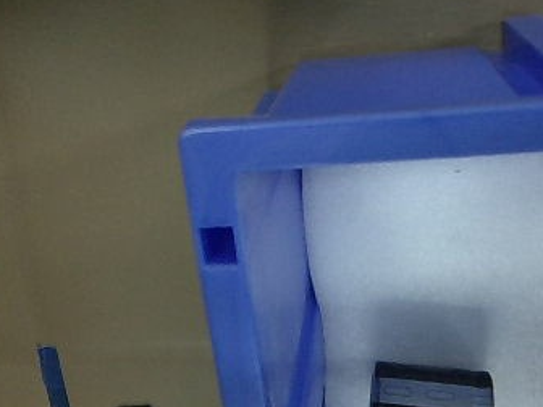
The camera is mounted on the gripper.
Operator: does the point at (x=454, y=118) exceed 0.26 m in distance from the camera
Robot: no
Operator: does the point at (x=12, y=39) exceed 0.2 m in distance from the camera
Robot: yes
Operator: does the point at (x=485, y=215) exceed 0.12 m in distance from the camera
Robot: yes
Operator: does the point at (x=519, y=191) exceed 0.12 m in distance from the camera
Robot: yes
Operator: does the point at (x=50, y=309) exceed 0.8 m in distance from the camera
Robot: no
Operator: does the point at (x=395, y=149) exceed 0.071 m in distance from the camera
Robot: yes
